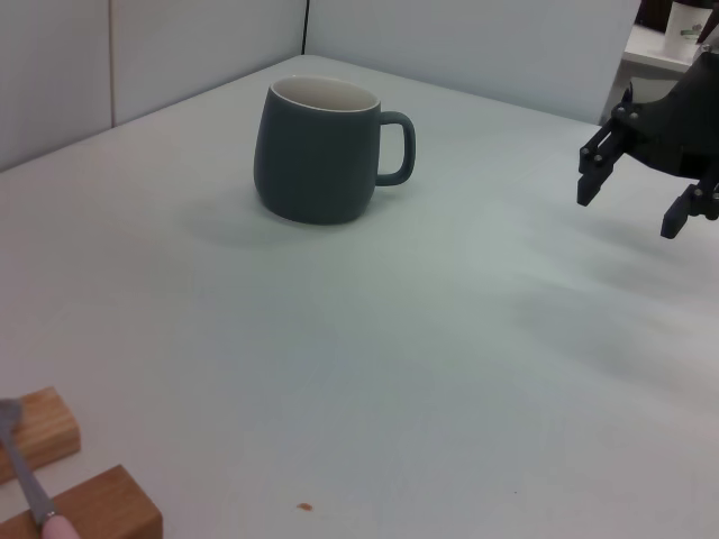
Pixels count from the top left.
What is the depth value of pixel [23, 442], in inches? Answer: 10.4in.
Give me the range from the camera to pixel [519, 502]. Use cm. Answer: 29.8cm.
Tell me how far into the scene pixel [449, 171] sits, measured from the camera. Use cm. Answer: 62.1cm.
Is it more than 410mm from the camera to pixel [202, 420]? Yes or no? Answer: No.
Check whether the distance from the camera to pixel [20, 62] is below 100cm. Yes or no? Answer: Yes.
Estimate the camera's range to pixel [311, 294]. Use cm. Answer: 41.2cm.
